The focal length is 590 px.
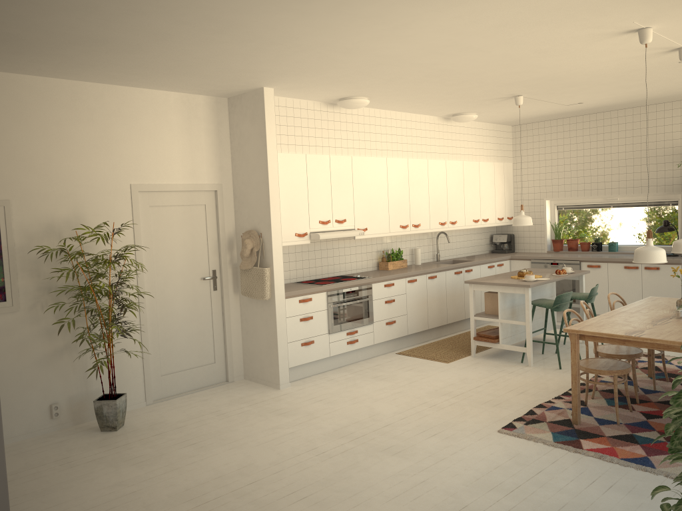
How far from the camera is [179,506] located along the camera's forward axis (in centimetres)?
351

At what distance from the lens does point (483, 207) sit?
28.3 ft

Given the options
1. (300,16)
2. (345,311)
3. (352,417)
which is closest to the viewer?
(300,16)

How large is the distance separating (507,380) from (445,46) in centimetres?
315

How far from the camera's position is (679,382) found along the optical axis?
214 cm

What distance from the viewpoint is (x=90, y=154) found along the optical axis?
5050 mm

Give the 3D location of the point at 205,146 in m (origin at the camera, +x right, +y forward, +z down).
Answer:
(-1.34, 5.82, -1.04)

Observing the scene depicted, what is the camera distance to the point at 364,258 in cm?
740

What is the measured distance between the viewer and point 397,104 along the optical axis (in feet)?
22.4

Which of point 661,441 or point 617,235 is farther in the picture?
point 617,235

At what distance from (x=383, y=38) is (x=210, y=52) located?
126cm

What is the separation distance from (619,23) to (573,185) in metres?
4.74

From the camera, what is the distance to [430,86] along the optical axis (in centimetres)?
586

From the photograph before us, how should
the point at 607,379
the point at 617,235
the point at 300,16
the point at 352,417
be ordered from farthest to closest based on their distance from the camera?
the point at 617,235, the point at 607,379, the point at 352,417, the point at 300,16

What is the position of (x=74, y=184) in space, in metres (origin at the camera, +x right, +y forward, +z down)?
(-2.24, 4.96, -0.56)

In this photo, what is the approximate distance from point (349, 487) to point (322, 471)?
0.30 meters

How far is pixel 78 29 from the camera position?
366 cm

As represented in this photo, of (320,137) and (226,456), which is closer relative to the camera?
(226,456)

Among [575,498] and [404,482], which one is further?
[404,482]

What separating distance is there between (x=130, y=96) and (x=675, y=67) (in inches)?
198

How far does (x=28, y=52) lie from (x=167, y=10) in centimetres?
134

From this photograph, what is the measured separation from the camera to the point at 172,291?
563cm

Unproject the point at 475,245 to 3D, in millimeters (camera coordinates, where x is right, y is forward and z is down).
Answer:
(2069, 9103, -92)
